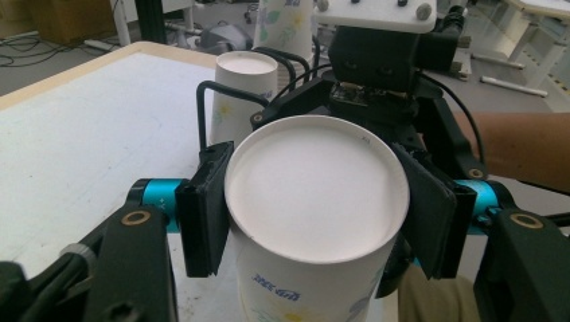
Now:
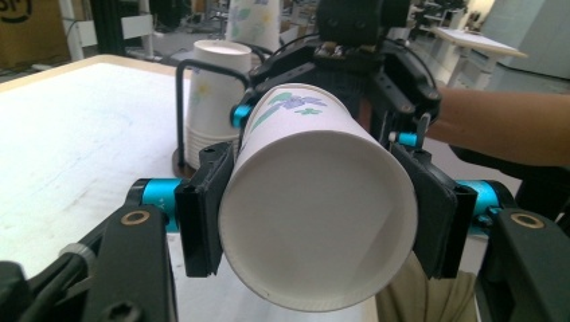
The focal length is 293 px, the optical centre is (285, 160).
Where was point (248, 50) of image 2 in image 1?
[274, 64]
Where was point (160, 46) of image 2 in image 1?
[200, 18]
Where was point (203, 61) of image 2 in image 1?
[222, 83]
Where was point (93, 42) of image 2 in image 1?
[135, 18]
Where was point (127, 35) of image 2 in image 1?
[167, 10]
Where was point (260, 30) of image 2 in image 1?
[290, 34]
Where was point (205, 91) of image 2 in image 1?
[226, 112]
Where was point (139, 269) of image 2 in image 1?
on the gripper
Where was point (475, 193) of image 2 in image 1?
on the gripper
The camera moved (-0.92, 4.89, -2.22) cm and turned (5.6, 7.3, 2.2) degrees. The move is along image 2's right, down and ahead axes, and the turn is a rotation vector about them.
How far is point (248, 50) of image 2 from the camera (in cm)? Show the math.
In image 1: (274, 64)
Lens distortion: small
Corrected for the turn = (274, 64) rotated by (-5.6, -7.3, -2.2) degrees = (234, 95)
Disparity in y = 95 − 50 = 45 px
Pixels from centre = 95 − 160 = -65 px
Depth = (focal length × move down − pixels from centre × move ahead) / disparity = (293 × 4.89 − (-65) × (-2.22)) / 45 = (1432.77 − 144.3) / 45 = 1288.47 / 45 = 28.6 cm
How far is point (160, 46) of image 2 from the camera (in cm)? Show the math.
In image 1: (200, 18)
Lens distortion: small
Corrected for the turn = (200, 18) rotated by (-5.6, -7.3, -2.2) degrees = (157, 50)
Disparity in y = 50 − 46 = 4 px, too small to triangulate
Depth ≈ 297.2 cm
